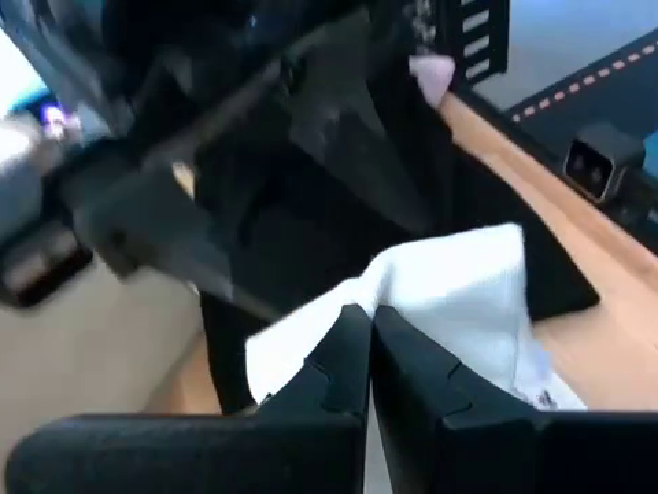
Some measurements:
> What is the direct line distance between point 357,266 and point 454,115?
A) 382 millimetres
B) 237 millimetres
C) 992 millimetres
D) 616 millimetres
B
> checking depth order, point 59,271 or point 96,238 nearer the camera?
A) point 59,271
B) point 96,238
B
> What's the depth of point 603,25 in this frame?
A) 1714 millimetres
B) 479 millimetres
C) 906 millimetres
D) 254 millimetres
A
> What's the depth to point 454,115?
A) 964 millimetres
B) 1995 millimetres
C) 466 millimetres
C
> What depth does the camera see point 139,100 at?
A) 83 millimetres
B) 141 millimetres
B
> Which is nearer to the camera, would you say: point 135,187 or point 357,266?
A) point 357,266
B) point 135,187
B
